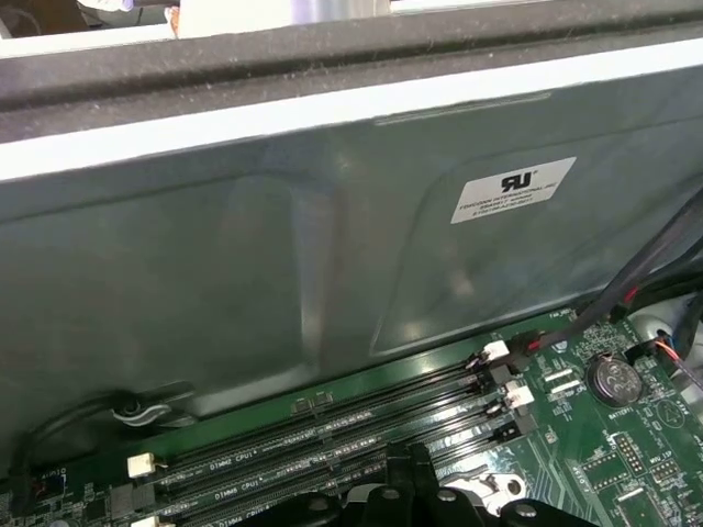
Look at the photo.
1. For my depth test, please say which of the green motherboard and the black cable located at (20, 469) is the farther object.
The green motherboard sits farther back.
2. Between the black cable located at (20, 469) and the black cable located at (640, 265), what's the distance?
Roughly 21 cm.
